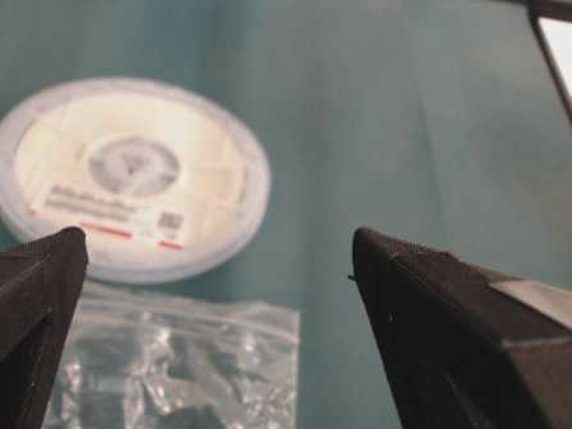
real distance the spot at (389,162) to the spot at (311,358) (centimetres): 16.2
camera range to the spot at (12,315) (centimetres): 11.1
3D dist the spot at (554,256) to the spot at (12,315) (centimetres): 42.0
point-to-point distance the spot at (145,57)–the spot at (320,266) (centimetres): 19.5
